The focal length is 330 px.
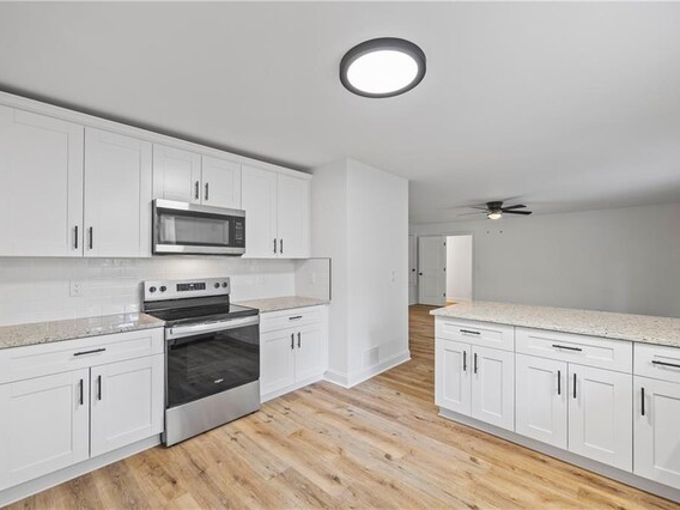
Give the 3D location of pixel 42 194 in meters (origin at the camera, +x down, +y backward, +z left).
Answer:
(-0.39, -2.15, 1.91)

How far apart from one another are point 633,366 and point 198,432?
293 cm

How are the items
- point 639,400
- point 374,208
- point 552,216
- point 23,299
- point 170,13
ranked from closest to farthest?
point 170,13
point 639,400
point 23,299
point 374,208
point 552,216

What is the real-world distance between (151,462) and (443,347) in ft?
7.42

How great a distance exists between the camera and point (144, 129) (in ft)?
8.48

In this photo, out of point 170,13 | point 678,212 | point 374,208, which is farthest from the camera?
point 678,212

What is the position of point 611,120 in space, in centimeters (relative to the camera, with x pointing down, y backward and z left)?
(-99, -244, -199)

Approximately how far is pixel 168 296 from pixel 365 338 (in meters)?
2.01

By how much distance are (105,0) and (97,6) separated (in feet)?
0.22

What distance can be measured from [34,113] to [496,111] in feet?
9.94

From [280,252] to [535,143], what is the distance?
2.62 m

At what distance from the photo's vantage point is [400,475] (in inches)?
81.3

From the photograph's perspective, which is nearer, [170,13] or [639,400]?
[170,13]

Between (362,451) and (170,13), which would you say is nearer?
(170,13)

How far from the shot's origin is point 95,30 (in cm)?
151

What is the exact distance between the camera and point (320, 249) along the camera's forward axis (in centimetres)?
372

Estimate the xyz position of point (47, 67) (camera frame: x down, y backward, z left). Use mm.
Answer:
(-1022, -1824, 1597)

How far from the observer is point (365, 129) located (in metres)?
2.66

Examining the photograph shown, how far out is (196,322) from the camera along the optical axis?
8.22 feet

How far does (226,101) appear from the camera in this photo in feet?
7.19

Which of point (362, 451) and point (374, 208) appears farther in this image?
point (374, 208)

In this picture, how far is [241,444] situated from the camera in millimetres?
2407

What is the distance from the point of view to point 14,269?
90.4 inches
